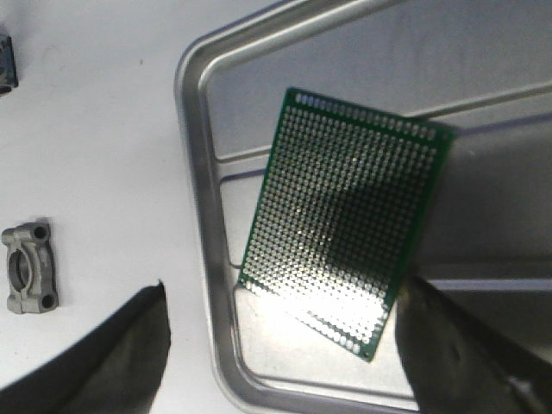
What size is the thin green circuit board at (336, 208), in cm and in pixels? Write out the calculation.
Physical span ≈ 7.8 cm
Opposite edges: (298, 317), (371, 110)
Span in pixels = sqrt((371 - 298)^2 + (317 - 110)^2) = 219 px
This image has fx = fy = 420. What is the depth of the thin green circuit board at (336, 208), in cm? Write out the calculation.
Distance = focal length * physical span / span in pixels = 420 * 7.8 / 219 = 15.0 cm
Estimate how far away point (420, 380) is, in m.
0.101
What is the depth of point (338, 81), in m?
0.142
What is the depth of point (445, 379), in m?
0.088
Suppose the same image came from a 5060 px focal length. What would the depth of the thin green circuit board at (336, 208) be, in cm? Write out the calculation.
Distance = focal length * physical span / span in pixels = 5060 * 7.8 / 219 = 180.2 cm
